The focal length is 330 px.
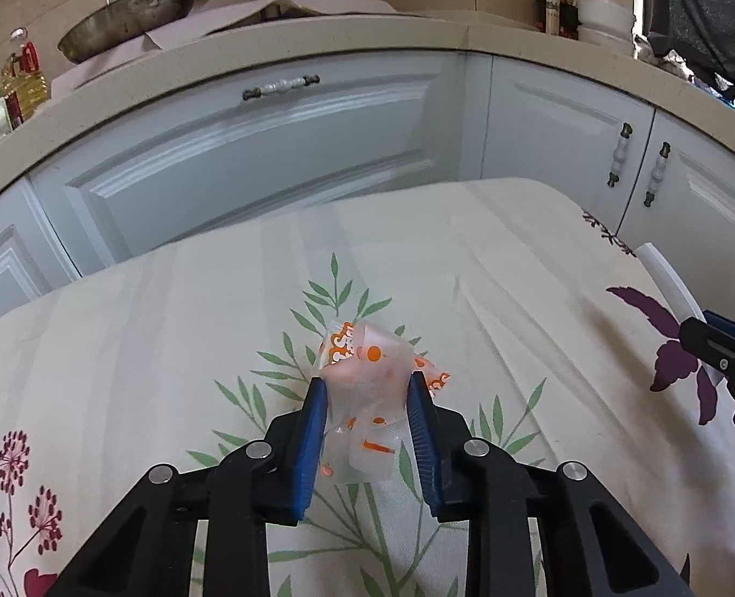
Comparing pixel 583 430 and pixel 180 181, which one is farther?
pixel 180 181

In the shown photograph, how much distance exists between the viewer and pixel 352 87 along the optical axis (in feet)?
1.541

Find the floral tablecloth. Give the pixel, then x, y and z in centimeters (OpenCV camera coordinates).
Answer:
(146,347), at (-13.8, 3.0, 17.3)

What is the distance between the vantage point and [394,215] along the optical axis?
0.255m

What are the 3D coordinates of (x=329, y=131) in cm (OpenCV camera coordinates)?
(-6.2, -28.0, 50.2)

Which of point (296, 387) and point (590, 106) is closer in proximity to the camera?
point (296, 387)

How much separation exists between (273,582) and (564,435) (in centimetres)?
14.0

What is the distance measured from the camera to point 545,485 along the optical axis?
0.211ft

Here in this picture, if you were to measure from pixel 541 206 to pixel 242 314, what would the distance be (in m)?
0.261

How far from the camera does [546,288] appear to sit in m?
0.191

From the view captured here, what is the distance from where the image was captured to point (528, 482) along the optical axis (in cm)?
6.4

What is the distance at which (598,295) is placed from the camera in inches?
7.23

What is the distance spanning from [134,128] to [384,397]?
0.454 metres

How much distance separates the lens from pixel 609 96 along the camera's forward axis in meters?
0.354

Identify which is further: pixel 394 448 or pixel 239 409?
pixel 239 409

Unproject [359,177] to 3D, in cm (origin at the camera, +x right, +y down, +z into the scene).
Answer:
(-1.6, -22.9, 59.8)

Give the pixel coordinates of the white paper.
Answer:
(670, 288)

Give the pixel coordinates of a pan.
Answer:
(129, 18)

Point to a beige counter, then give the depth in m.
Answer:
(362, 45), 0.413 m

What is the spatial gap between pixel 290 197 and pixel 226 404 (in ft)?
1.490

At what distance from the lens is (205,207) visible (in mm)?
454
